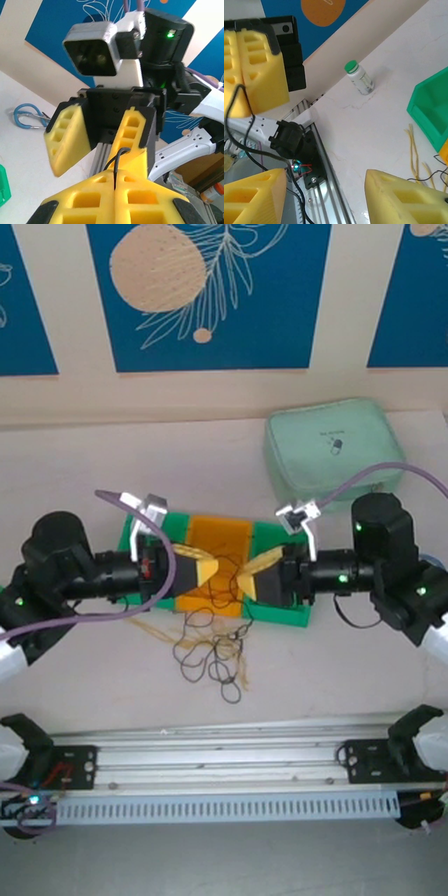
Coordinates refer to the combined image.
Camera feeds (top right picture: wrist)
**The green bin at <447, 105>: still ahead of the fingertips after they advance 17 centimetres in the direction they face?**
Yes

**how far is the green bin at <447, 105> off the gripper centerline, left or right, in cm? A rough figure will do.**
26 to the right

